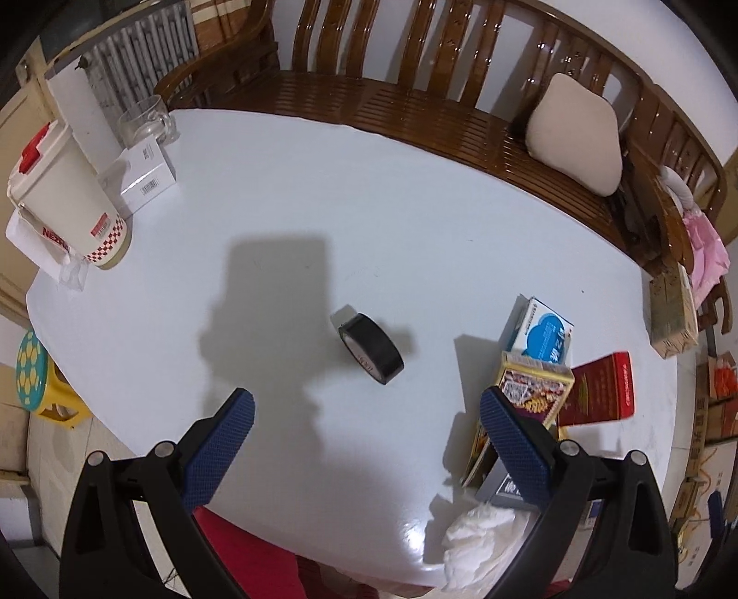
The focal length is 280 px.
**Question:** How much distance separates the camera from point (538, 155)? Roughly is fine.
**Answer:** The camera is 28 inches from point (538, 155).

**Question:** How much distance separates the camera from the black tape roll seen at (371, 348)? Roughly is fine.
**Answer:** The camera is 7 inches from the black tape roll seen at (371, 348).

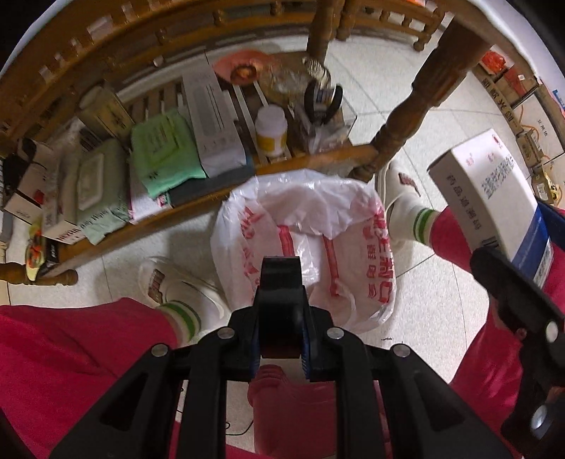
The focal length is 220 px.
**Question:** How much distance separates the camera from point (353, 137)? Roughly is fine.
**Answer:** The camera is 22 inches from point (353, 137).

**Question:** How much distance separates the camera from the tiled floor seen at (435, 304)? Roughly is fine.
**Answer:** The camera is 20 inches from the tiled floor seen at (435, 304).

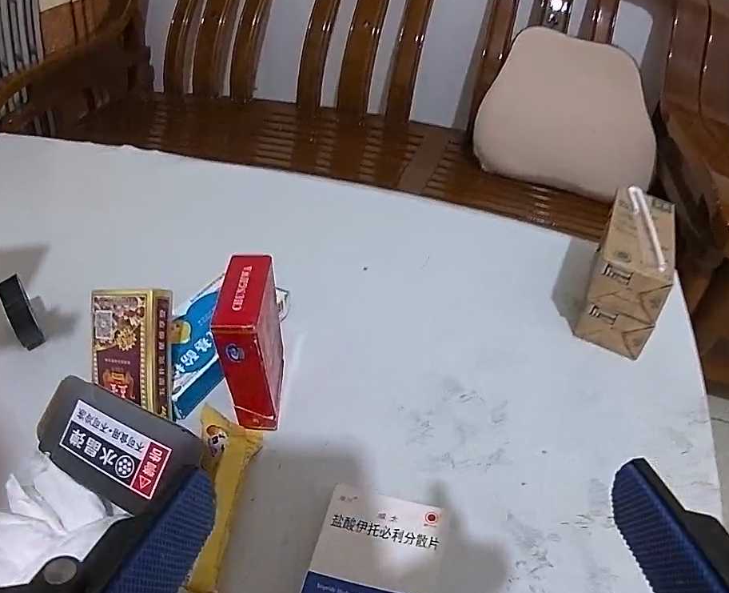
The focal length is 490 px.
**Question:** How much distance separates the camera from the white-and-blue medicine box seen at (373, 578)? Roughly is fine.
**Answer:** The camera is 8 inches from the white-and-blue medicine box seen at (373, 578).

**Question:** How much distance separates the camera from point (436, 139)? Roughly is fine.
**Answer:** The camera is 46 inches from point (436, 139).

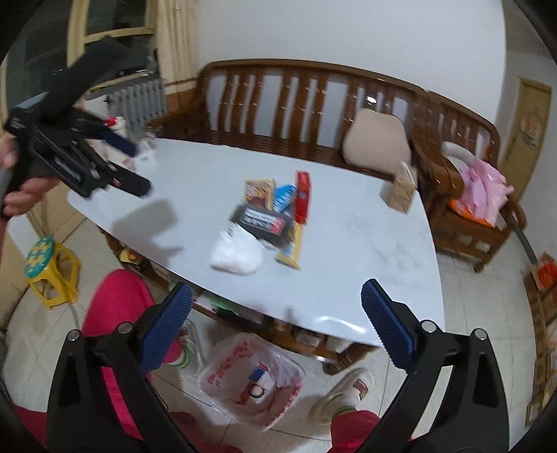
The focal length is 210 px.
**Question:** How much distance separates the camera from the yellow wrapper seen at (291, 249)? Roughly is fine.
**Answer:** The camera is 13 inches from the yellow wrapper seen at (291, 249).

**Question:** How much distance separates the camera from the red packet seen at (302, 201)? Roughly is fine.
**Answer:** The camera is 15 inches from the red packet seen at (302, 201).

